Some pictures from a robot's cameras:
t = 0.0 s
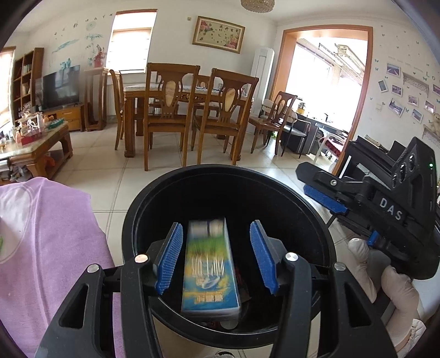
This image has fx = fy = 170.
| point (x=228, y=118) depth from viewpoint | 164 centimeters |
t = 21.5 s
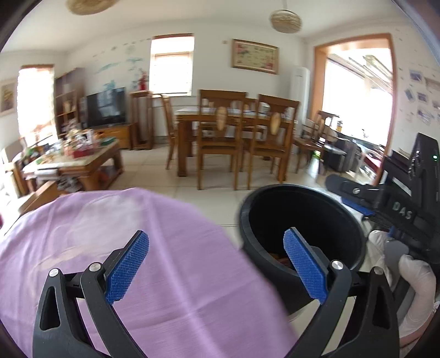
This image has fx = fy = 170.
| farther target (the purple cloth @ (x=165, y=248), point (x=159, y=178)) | Point (x=159, y=178) |
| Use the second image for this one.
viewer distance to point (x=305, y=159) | 291 centimeters |
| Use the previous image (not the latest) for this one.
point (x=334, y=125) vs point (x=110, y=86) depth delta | 86 centimeters |
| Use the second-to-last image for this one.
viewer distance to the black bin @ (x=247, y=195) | 34 centimeters |
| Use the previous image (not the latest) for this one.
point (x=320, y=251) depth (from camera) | 20 centimeters |
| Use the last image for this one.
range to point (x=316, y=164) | 288 centimeters |
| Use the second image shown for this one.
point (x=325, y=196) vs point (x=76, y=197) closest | Point (x=76, y=197) |
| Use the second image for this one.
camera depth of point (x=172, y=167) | 238 centimeters |
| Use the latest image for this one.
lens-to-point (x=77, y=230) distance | 25 centimeters |
